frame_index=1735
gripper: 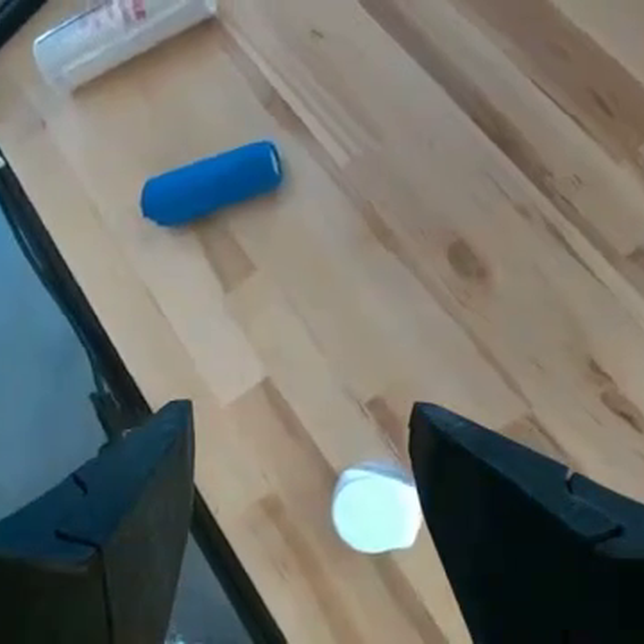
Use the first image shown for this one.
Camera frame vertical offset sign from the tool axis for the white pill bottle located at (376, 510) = down
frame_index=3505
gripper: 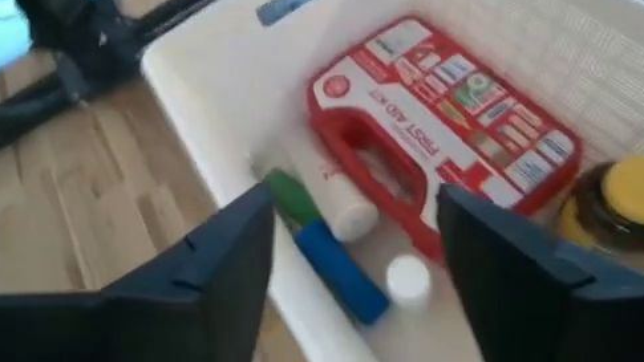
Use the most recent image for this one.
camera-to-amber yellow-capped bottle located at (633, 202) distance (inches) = 11.1
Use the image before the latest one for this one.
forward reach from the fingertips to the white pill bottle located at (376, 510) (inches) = 6.3
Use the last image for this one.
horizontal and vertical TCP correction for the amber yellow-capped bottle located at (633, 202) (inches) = 7.8 to the right / 3.6 down
